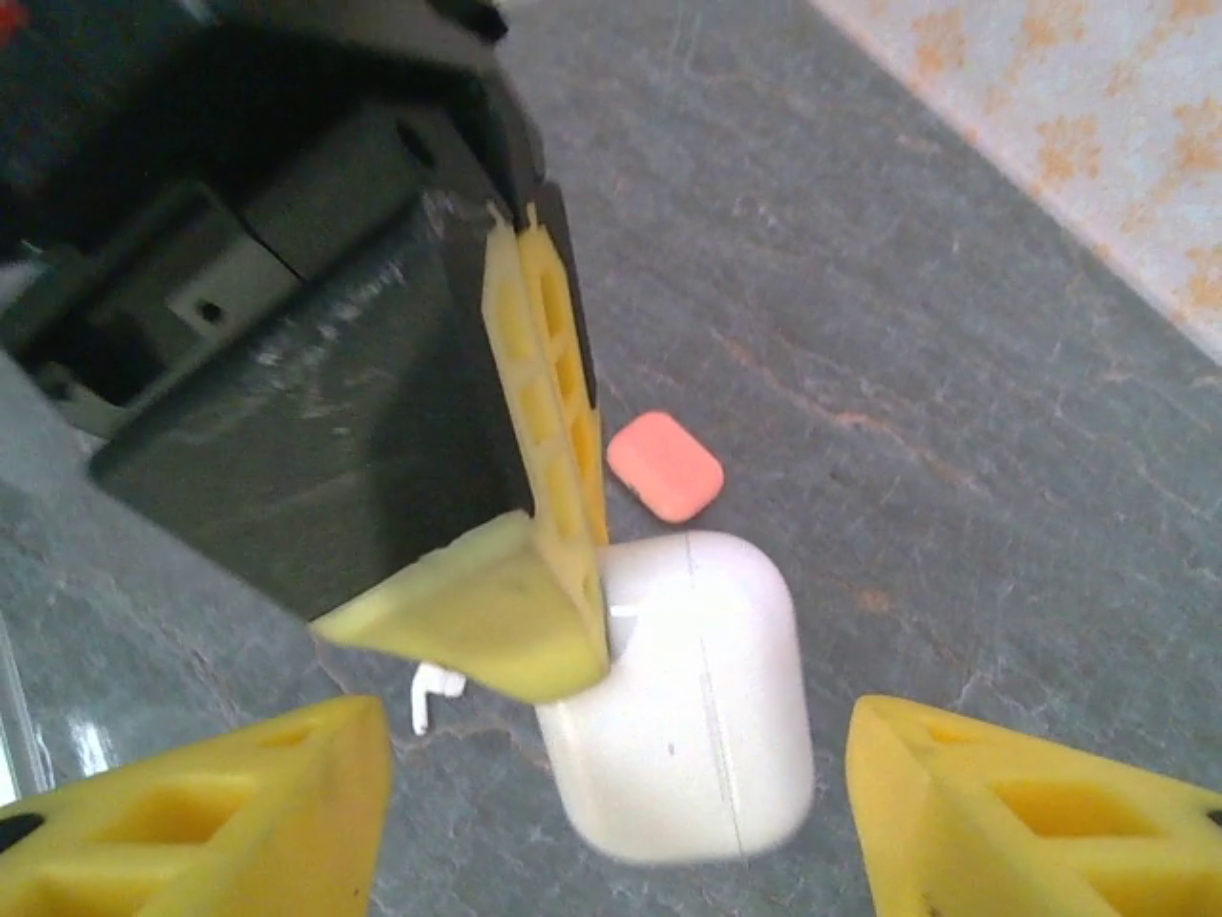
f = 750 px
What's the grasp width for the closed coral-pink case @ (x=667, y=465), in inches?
2.3 in

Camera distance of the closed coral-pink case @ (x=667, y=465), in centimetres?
38.8 cm

